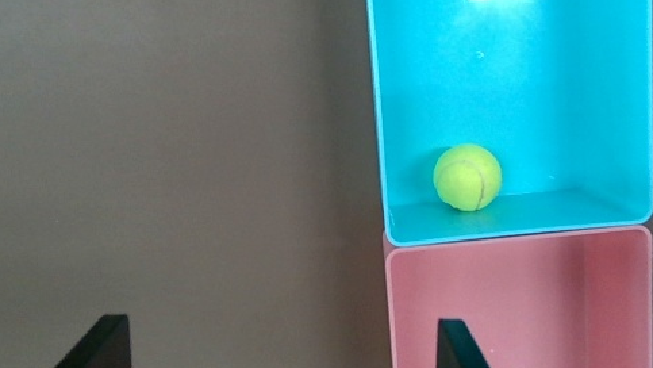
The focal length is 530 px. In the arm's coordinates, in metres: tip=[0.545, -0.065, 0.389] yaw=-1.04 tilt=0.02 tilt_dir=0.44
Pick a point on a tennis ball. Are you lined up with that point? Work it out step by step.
Tennis ball: at (468, 175)
Going straight down, the gripper lands at: (308, 160)
Offset right in the picture: about 0.154 m
Offset up in the picture: about -0.009 m
Picture right, in the arm's axes = (cos(yaw), sin(yaw)) = (cos(-1.04), sin(-1.04)) = (0.506, -0.862)
Picture up, in the arm's axes = (-sin(yaw), cos(yaw)) = (0.862, 0.506)
Move = offset right * picture right + offset up * picture up = 0.154 * (0.506, -0.862) + (-0.009) * (0.862, 0.506) = (0.070, -0.137) m
Target = tip + move = (0.545, -0.065) + (0.070, -0.137) = (0.615, -0.202) m
Length of the move = sqrt(0.070^2 + (-0.137)^2) = 0.154 m
Lined up (within 0.02 m)? 0.154 >= 0.02, so no
